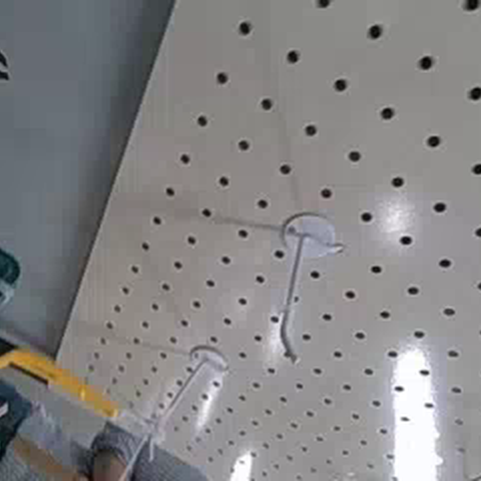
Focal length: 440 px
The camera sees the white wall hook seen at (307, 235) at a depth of 28.3 cm.
